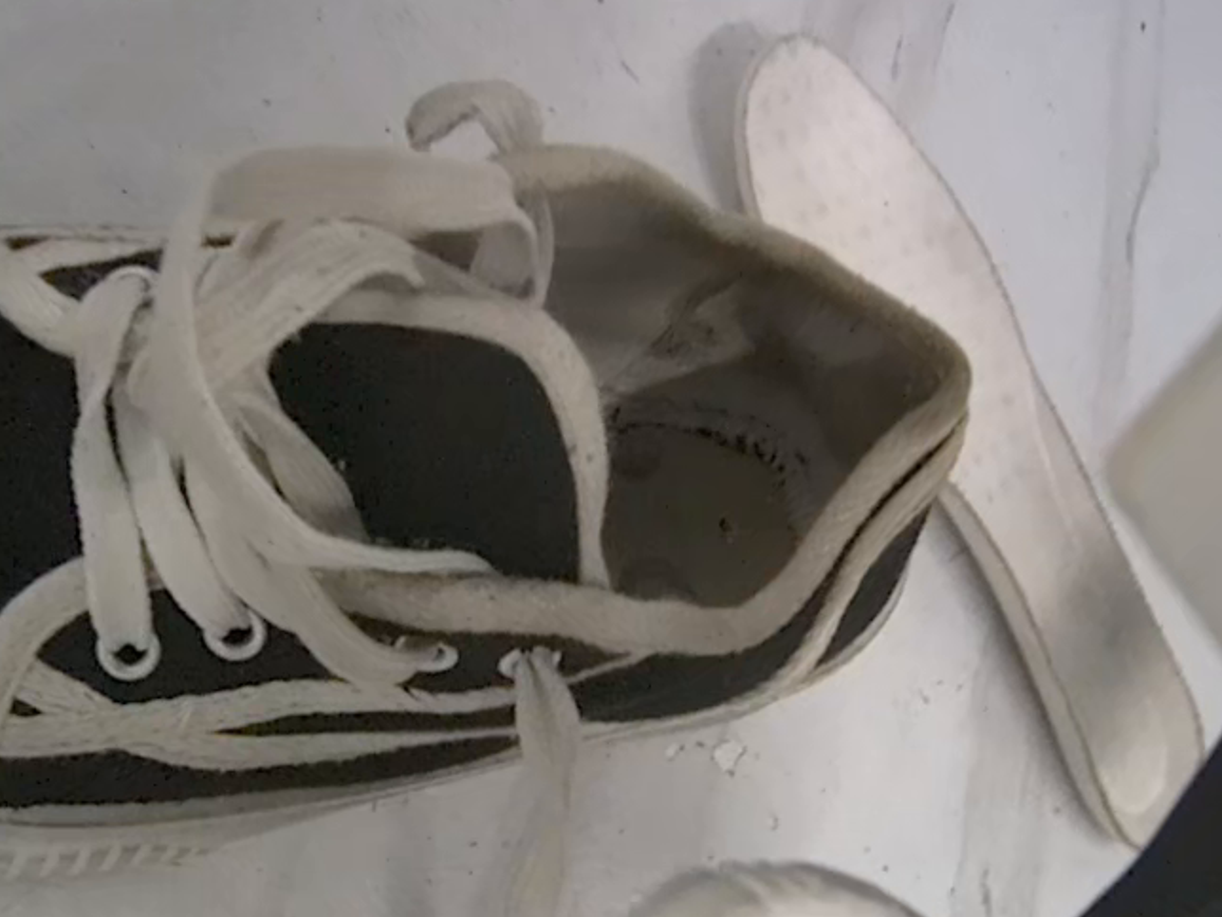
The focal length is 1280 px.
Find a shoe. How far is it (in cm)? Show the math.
Location: (73, 545)
Edge pixels: (163, 235), (271, 823)
Size in the image = √((271 - 163)² + (823 - 235)²) = 598 px
Physical size ≈ 8.7 cm
Distance = focal length · physical size / size in the image = 1280 · 8.7 / 598 = 18.6 cm
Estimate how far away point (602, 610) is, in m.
0.169
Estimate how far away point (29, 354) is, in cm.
17.7
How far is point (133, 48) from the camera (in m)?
0.245
